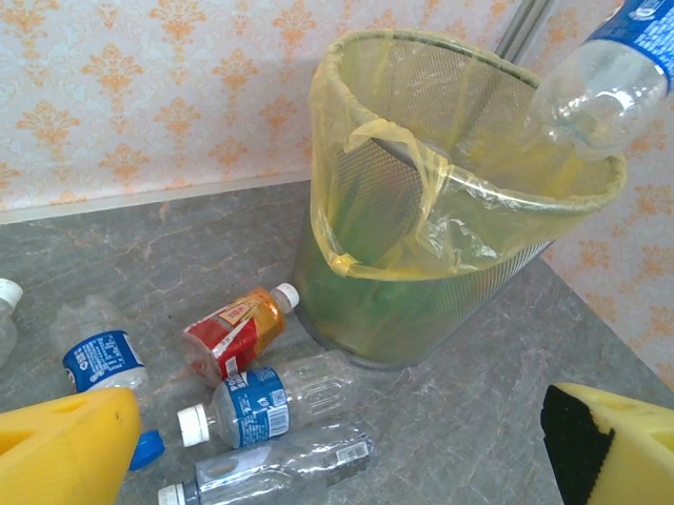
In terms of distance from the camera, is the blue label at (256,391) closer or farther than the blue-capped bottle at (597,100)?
farther
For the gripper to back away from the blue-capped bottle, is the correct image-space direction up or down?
down
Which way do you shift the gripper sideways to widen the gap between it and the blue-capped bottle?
left
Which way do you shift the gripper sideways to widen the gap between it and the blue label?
right
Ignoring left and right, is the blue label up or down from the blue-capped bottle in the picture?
down
